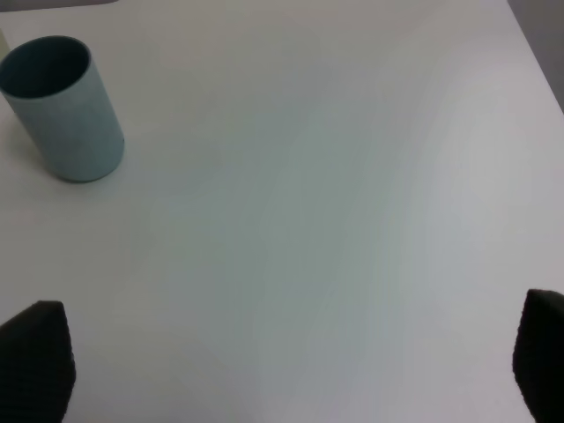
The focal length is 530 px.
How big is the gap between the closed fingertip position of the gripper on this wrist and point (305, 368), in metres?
0.232

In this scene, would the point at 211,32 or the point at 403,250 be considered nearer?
the point at 403,250

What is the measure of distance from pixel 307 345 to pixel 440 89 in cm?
27.8

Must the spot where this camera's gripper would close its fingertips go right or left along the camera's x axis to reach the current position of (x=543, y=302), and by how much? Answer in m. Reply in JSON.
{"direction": "right", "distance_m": 0.051}

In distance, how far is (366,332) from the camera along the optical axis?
354 mm

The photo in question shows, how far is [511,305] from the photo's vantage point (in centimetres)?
36.2

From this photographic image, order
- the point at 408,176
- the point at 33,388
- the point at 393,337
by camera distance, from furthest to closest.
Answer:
1. the point at 408,176
2. the point at 393,337
3. the point at 33,388

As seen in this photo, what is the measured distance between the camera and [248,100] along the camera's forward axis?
1.620 feet

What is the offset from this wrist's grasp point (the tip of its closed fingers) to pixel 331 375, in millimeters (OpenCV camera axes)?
(28, 71, 218)

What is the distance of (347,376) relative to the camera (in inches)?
13.29

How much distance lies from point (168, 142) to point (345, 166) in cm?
15.5

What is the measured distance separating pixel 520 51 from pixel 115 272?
1.396ft

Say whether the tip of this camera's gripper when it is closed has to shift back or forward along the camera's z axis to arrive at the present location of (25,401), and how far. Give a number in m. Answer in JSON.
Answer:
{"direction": "back", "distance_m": 0.021}

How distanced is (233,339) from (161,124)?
0.719 feet

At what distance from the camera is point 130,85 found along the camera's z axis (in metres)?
0.512

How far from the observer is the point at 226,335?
35.7 centimetres

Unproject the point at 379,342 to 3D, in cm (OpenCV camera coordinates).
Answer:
(6.5, 8.4, 35.0)

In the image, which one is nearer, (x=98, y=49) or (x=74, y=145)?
(x=74, y=145)

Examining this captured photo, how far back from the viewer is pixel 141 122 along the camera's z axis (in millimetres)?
481

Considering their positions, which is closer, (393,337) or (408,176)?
(393,337)

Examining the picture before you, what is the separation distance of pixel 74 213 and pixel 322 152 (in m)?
0.207

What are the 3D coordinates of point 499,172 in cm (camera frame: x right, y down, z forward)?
(17.6, -3.4, 43.1)

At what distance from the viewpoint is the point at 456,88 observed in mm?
491

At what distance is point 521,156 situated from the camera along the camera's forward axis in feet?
1.443

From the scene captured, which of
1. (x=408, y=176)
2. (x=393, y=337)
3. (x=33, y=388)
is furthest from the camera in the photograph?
(x=408, y=176)

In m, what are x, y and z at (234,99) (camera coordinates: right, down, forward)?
(-0.042, -0.108, 0.495)

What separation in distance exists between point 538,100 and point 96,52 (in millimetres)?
426
